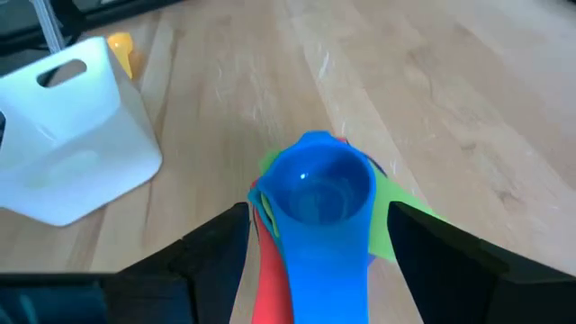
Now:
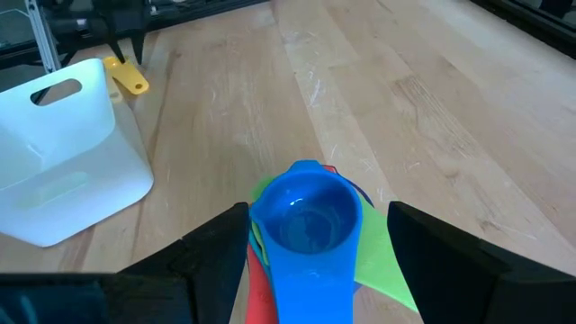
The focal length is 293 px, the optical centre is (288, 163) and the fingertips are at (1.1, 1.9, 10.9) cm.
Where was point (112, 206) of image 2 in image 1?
[121, 185]
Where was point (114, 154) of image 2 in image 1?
[121, 134]
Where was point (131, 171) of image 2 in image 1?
[139, 151]
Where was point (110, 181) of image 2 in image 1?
[118, 160]
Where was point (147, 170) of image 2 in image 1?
[155, 150]
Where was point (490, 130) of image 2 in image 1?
[511, 99]
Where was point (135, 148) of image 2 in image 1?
[142, 127]
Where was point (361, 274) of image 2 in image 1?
[375, 245]
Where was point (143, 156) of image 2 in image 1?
[151, 136]
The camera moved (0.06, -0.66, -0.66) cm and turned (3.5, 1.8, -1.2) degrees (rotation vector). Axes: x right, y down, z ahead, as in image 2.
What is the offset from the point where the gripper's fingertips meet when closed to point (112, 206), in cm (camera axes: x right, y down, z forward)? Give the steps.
In image 1: (121, 185)
Lens distortion: small
Without the rotation = (121, 185) rotated by (-3.5, -1.8, 1.2) degrees = (107, 200)
Parallax in y = 200 - 206 = -6 px, too small to triangulate
Estimated depth ~ 28.4 cm
Right of the camera = (x - centre x) * depth / focal length = (112 - 288) * 28.4 / 293 = -17.1 cm
Down from the camera = (y - centre y) * depth / focal length = (206 - 163) * 28.4 / 293 = 4.2 cm
Offset = (right, down, depth) - fingertips = (-17.1, 4.2, 28.4) - (1.1, 1.9, 10.9) = (-18.2, 2.3, 17.5) cm
Between the fingers? no
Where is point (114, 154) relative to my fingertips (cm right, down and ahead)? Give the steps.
In image 1: (121, 134)
Lens distortion: small
Without the rotation = (121, 134) rotated by (-3.5, -1.8, 1.2) degrees = (110, 148)
Parallax in y = 148 - 154 = -6 px, too small to triangulate
Estimated depth ~ 25.3 cm
Right of the camera ~ -15.2 cm
Down from the camera ~ -0.8 cm
Offset = (right, down, depth) - fingertips = (-15.2, -0.8, 25.3) - (1.1, 1.9, 10.9) = (-16.3, -2.7, 14.4) cm
Between the fingers? no
